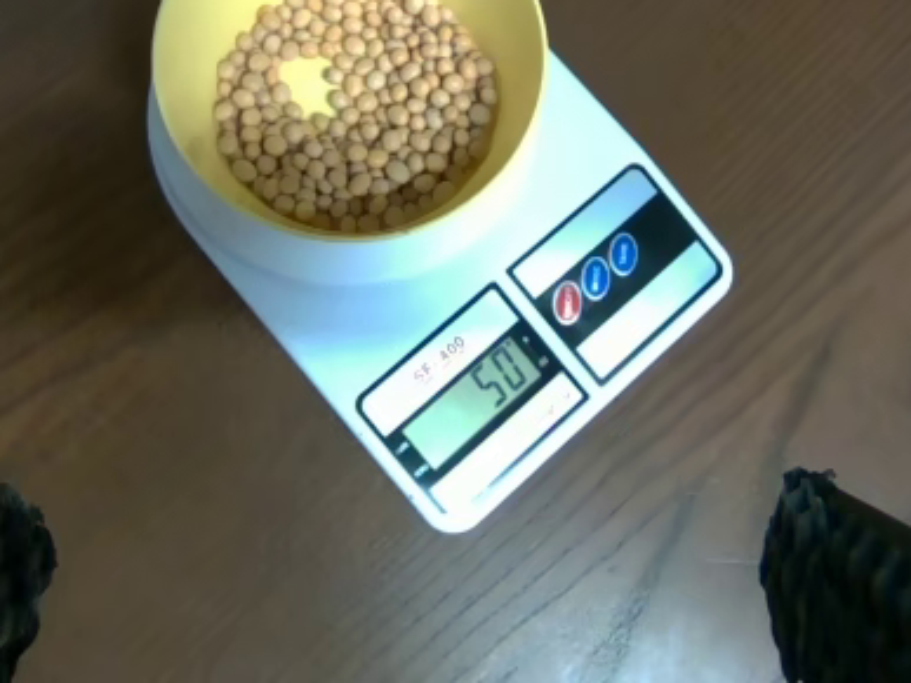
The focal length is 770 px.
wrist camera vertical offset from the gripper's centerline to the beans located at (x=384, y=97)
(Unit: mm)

up 6

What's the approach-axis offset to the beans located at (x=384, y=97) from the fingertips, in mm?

192

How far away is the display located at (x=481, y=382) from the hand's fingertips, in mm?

182

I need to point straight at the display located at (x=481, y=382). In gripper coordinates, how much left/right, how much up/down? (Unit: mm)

right 25, down 88

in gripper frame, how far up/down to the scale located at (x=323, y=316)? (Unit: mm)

down 65

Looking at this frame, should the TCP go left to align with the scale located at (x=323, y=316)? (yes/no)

yes

